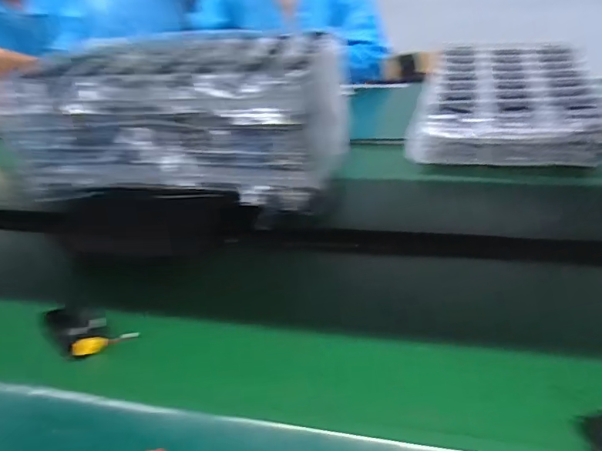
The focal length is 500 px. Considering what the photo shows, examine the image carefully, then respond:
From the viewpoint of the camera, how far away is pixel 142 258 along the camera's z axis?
716 mm

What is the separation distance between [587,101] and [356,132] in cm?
58.2

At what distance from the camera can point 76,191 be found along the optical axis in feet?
2.653

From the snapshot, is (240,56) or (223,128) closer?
(223,128)

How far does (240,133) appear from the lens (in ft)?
2.300

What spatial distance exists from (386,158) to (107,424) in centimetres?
64.8

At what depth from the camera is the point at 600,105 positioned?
2.640ft

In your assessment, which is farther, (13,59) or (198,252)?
(13,59)

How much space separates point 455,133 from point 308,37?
29.2cm

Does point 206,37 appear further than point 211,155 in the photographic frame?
Yes

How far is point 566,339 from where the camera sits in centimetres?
71.3

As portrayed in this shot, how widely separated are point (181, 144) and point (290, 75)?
18.2 centimetres

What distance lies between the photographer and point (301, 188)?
72.9 centimetres

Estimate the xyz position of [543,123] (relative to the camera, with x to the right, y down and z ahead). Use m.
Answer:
(0.382, -0.160, 0.803)

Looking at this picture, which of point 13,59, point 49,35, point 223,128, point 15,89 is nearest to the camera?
point 223,128

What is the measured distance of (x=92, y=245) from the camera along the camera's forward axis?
0.719m

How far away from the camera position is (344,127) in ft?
2.922

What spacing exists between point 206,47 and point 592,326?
733 mm

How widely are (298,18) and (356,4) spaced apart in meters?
0.146

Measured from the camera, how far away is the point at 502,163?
0.815m

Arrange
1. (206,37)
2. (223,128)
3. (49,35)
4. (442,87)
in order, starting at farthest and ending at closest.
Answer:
1. (49,35)
2. (442,87)
3. (206,37)
4. (223,128)

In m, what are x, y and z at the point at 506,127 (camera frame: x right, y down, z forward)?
(0.327, -0.156, 0.812)

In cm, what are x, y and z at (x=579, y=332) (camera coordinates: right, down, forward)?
(40.0, 15.4, 70.8)
